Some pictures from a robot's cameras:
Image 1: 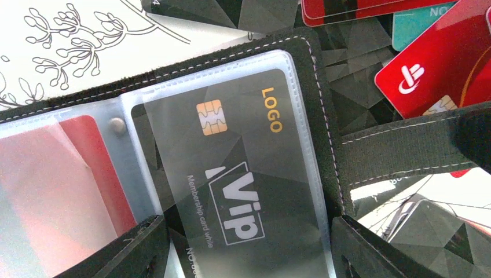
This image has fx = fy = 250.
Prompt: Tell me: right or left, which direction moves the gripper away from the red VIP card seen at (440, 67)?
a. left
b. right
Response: a

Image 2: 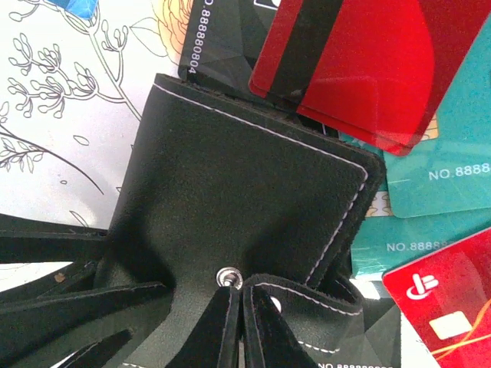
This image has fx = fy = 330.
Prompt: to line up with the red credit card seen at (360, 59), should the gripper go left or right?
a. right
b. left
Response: a

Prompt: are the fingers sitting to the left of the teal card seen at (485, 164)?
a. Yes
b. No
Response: a

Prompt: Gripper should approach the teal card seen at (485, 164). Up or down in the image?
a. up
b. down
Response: a

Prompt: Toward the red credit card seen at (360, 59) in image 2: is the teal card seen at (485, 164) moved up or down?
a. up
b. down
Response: a

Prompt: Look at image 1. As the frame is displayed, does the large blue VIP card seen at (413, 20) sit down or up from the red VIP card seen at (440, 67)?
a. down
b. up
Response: b

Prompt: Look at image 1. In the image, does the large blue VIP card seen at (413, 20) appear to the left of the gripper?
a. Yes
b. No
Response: b

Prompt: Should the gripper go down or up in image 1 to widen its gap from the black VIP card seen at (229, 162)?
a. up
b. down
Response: b

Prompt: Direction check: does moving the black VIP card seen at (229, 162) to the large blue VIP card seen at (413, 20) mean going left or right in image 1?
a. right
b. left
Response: a

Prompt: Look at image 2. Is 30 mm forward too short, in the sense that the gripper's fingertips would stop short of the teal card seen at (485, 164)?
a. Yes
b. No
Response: b

